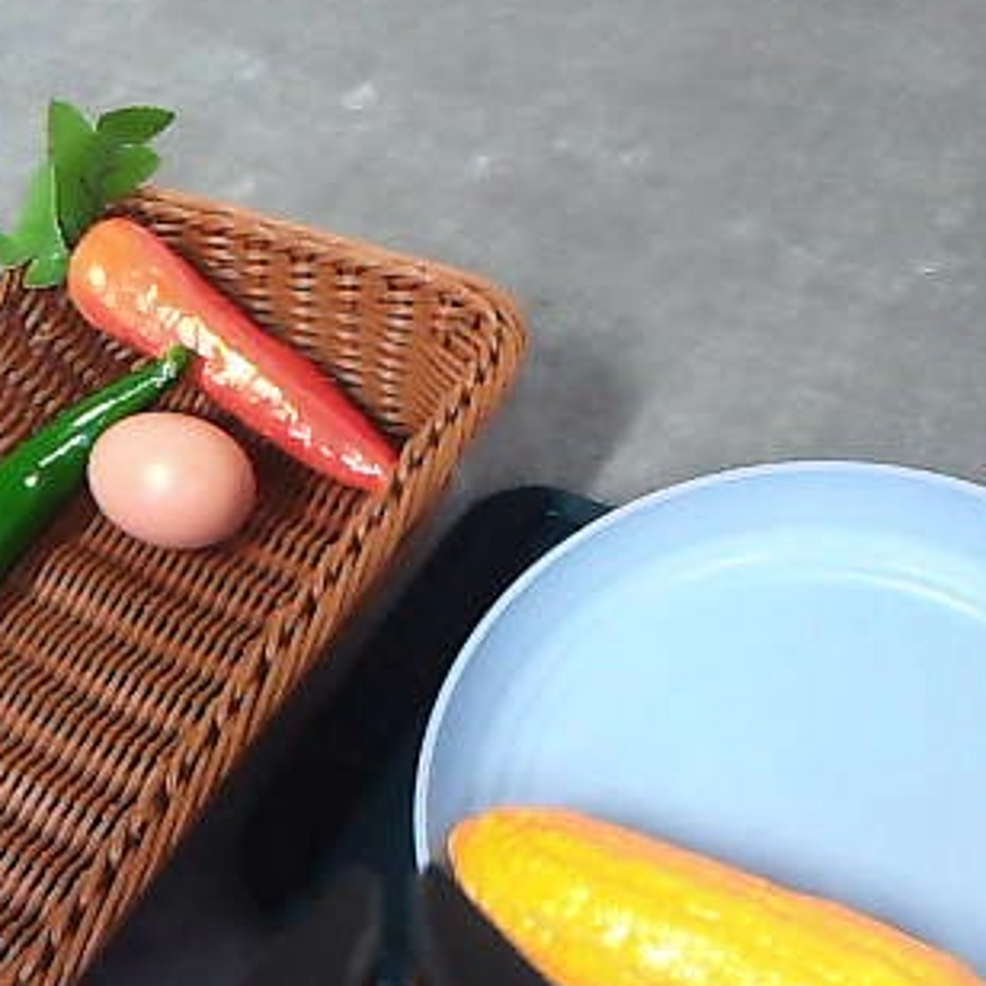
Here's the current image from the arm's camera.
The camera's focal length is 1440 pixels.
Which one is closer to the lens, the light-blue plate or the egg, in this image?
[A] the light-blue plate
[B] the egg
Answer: [A]
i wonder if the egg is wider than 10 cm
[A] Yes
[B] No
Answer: [B]
